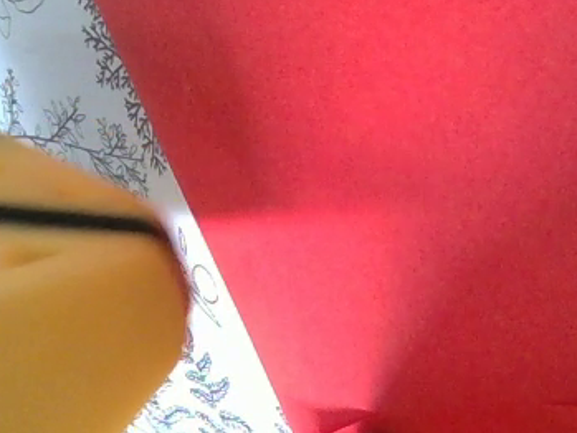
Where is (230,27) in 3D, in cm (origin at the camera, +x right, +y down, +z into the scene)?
(-0.7, -2.4, 8.5)

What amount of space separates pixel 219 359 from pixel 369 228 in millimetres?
56

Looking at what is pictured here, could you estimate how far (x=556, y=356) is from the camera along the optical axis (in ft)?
0.203

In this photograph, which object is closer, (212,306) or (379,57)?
(379,57)

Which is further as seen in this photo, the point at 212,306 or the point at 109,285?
the point at 212,306

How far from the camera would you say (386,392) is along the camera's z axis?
0.085 m

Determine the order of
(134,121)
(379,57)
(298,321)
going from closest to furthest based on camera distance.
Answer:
(379,57)
(298,321)
(134,121)

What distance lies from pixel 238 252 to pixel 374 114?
39 mm

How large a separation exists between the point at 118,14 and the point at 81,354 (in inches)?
2.37

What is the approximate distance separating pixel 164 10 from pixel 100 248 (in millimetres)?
41

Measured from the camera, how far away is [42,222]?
3.05 inches

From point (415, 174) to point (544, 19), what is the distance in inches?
0.86

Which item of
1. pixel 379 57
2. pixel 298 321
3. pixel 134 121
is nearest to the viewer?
pixel 379 57

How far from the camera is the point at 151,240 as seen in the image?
77 millimetres

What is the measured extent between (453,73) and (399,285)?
27 mm

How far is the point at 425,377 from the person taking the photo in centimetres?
7.8

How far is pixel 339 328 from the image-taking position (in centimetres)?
8.8

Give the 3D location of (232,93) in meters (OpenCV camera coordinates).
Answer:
(-0.007, -0.017, 0.089)

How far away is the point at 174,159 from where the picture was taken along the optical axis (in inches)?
4.23

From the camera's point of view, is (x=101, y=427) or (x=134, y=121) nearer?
(x=101, y=427)

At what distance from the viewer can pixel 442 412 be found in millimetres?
78

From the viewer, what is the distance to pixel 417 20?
0.062m

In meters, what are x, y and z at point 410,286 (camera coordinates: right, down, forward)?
(0.014, 0.008, 0.075)
